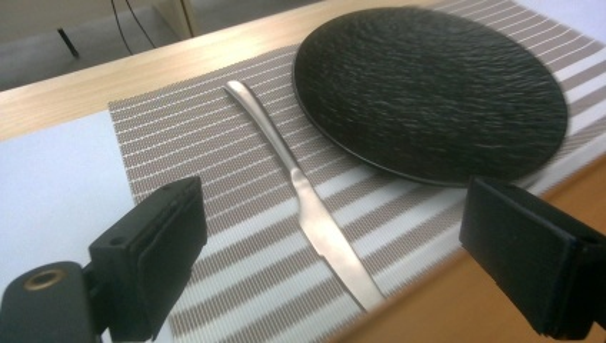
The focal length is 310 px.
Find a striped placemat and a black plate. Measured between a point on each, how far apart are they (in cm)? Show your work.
Striped placemat: pixel (263, 295), depth ≈ 16.6 cm
Black plate: pixel (423, 90), depth ≈ 25.1 cm
Offset in the image plane ≈ 17.8 cm
Depth offset = 25.1 - 16.6 = 8.5 cm
Distance = √(offset in the image plane² + depth offset²) = √(17.8² + 8.5²) = 19.7 cm
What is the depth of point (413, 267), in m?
0.177
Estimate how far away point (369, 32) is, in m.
0.282
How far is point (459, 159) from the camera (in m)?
0.206
